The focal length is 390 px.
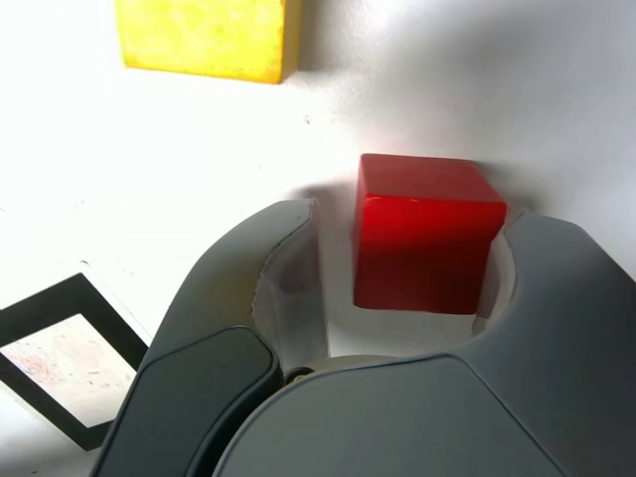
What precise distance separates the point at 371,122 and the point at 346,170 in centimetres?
2.0

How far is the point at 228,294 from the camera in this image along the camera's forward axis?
84 millimetres

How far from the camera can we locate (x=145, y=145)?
0.147 metres

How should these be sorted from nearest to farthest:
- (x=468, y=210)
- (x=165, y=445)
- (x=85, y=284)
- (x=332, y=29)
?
(x=165, y=445) < (x=468, y=210) < (x=332, y=29) < (x=85, y=284)

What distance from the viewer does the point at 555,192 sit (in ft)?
0.475

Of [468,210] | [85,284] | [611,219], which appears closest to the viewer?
[468,210]

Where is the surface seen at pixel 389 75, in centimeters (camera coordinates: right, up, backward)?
(2.5, 5.5, -13.0)

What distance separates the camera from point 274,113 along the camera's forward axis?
0.138 meters

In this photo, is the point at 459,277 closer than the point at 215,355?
No

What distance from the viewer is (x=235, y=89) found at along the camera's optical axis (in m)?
0.135

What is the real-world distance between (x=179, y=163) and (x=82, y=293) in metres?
0.088

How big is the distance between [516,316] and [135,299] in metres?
0.168

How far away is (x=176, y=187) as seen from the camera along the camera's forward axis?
6.09 inches

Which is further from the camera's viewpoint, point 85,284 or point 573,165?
point 85,284

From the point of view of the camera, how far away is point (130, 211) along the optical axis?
0.161 m

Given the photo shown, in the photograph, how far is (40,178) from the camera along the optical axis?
0.157 meters

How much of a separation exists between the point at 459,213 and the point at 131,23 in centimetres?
9.5

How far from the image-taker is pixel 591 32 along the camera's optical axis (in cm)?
12.0

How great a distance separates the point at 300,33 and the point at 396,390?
11.3 centimetres

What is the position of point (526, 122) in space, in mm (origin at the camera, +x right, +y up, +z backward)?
(73, 40, -134)

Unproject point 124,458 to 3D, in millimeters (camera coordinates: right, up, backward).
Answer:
(-28, -33, -57)

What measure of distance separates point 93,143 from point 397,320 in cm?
14.7

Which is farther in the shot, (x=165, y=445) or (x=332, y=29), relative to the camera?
(x=332, y=29)
